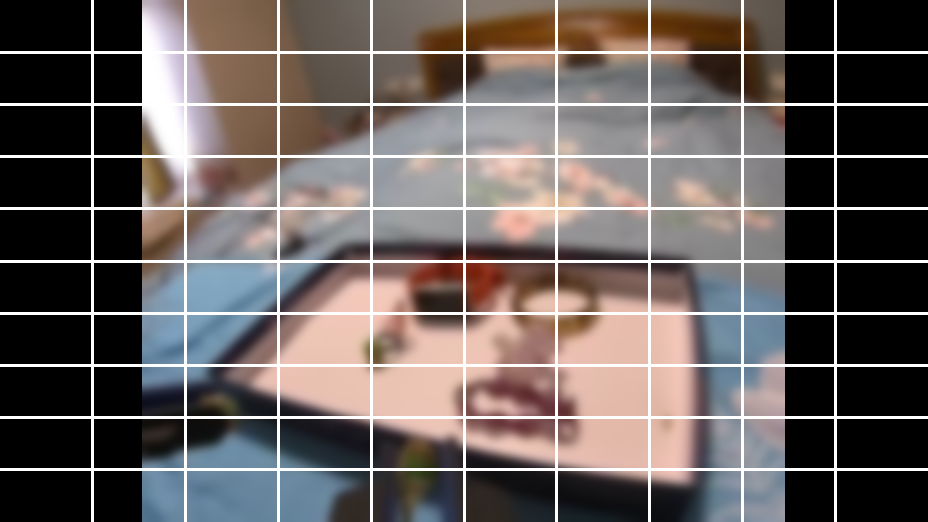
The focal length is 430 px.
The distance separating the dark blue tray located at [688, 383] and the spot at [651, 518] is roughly 88 mm.
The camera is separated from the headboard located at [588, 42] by 1894 mm.
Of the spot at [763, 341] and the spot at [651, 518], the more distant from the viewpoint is the spot at [763, 341].
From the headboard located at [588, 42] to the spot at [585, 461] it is 2177 mm.
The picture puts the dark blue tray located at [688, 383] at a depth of 210 mm.
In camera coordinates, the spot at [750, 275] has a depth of 434 mm.
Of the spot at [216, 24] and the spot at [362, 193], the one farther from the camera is the spot at [216, 24].
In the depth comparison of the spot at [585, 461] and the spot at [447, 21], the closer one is the spot at [585, 461].
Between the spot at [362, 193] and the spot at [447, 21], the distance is 1742 mm.
